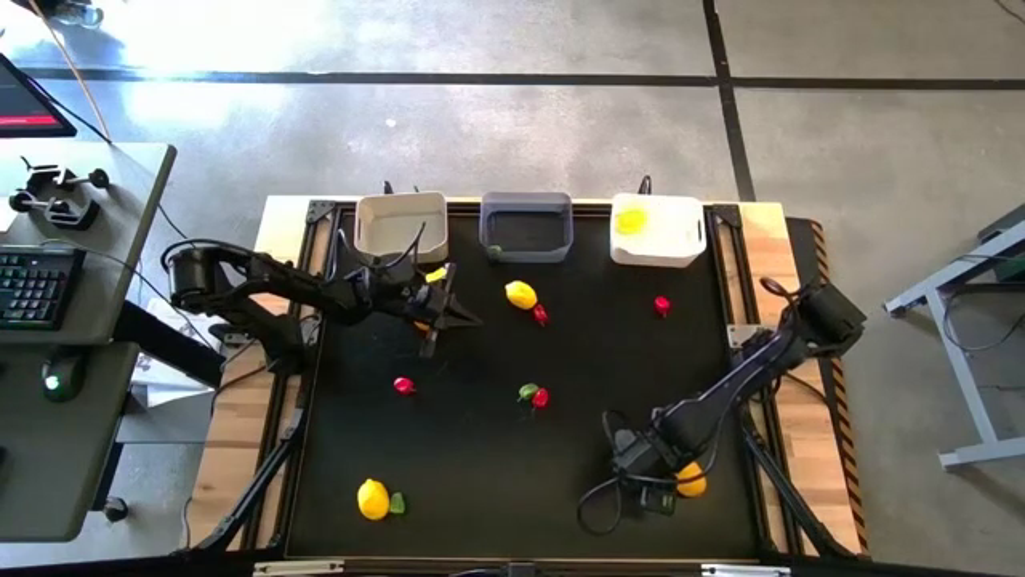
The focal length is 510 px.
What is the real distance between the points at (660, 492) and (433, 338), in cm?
46.2
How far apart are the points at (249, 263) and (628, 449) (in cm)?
62.5
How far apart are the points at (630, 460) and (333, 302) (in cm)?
53.5
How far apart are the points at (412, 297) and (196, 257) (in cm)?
34.3
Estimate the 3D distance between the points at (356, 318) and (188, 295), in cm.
26.7
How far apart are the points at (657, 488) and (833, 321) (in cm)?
38.3
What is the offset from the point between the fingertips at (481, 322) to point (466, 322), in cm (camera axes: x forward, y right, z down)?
-1.9, -2.6, -0.1
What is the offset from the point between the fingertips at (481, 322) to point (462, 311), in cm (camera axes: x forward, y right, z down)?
-1.8, -3.5, -2.2
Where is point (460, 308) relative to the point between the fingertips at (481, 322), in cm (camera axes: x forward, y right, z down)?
-1.8, -3.8, -2.8
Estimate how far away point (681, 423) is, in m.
0.725
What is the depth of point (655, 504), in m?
0.828
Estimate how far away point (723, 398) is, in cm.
69.9
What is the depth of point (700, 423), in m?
0.712
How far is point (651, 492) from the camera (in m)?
0.839
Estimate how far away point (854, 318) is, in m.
0.655
